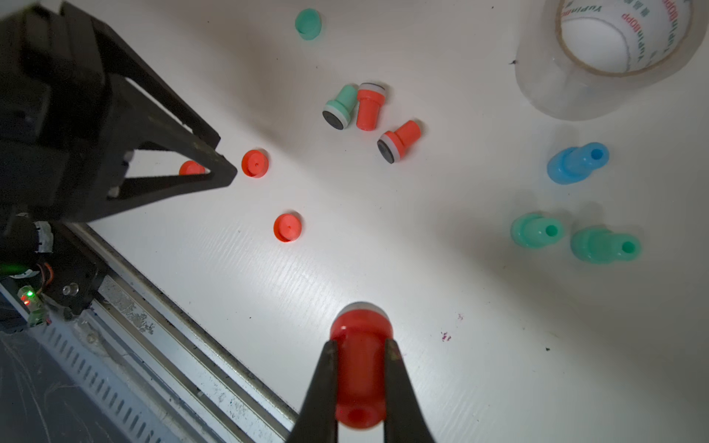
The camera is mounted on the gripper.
Operator: If the red cap at (254, 162) started tipping sideways toward the tape roll, which side of the red cap at (254, 162), left or right as the camera sees it, would need a brace?
Robot: right
Operator: Scanning the gripper right-to-left across the camera view, does it line up with the tape roll after or before crossing where it is now?
Robot: before
Operator: Which side of the red cap at (254, 162) is its near side to the gripper, right or left, as the camera sees it?
Robot: right
Operator: In image coordinates where y increases downward, which object has the bigger y value: the red cap at (254, 162) or the tape roll?
Robot: the red cap
